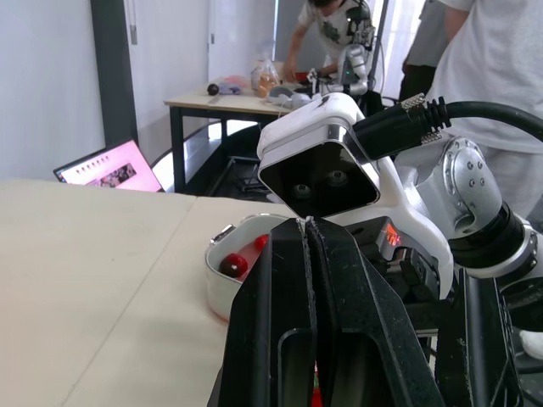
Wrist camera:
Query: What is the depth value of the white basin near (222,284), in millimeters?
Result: Roughly 347 millimeters.
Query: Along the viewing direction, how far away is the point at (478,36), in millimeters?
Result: It's about 890 millimeters away.
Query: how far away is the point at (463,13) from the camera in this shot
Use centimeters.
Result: Approximately 91.9 centimeters.
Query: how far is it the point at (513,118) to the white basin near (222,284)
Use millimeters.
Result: Approximately 287 millimeters.
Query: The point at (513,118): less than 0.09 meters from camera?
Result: No.
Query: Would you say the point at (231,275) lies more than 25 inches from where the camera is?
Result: No.
